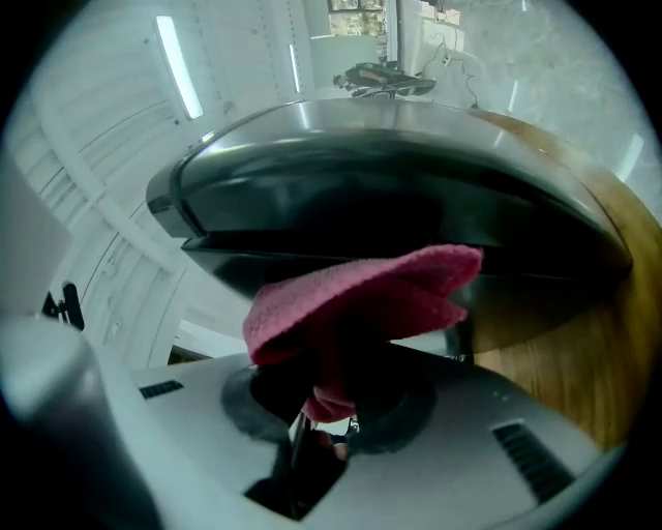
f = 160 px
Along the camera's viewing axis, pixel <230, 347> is 1.003m out.
